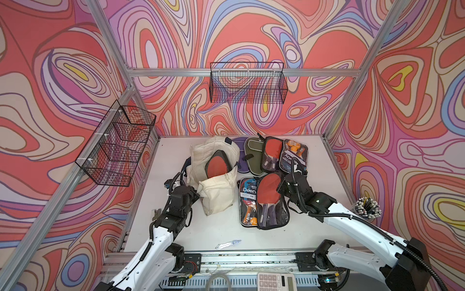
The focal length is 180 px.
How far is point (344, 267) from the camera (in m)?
0.596
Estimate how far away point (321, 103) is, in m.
1.083
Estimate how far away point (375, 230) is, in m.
0.460
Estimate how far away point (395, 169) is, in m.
0.728
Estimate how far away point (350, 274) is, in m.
0.720
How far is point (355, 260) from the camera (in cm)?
54.1
